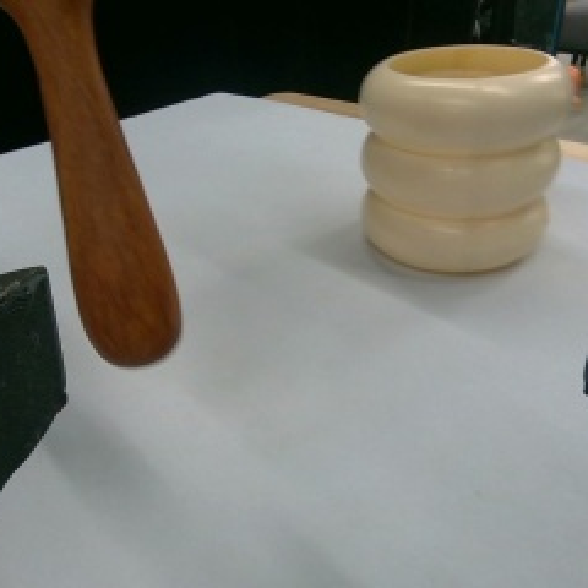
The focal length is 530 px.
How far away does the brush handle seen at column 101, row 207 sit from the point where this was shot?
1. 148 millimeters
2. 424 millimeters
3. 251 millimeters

1. 148 millimeters

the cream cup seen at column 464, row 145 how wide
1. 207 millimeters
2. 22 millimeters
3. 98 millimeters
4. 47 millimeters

3. 98 millimeters

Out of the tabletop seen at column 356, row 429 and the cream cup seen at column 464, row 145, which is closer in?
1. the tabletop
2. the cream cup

1. the tabletop

